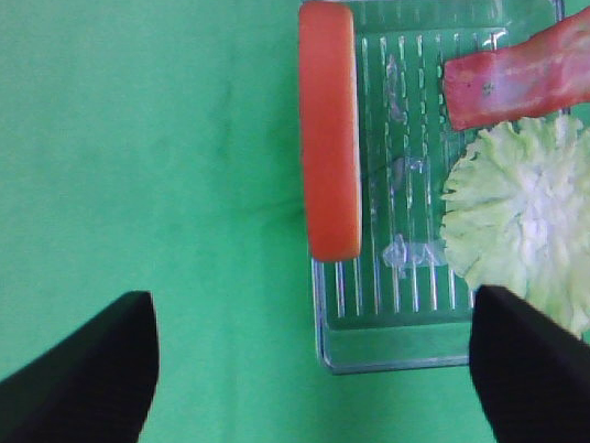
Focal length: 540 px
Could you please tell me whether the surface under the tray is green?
Yes, it's green.
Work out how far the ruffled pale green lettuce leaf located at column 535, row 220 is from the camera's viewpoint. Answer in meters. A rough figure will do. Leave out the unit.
0.30
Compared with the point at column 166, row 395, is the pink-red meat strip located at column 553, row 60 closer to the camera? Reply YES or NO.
YES.
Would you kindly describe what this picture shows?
A clear ridged tray on a green surface holds a long orange-red piece, a pinkish-red strip and a ruffled pale green leaf, with two dark gripper fingers at the lower edges.
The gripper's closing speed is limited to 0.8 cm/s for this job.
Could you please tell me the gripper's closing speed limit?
The gripper's closing speed limit is 0.8 cm/s.
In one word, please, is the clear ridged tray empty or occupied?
Occupied
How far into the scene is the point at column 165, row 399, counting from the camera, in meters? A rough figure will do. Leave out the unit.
0.32
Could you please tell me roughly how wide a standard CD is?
About 12 cm across.
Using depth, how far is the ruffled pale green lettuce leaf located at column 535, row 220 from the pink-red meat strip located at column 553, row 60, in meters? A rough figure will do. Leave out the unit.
0.09
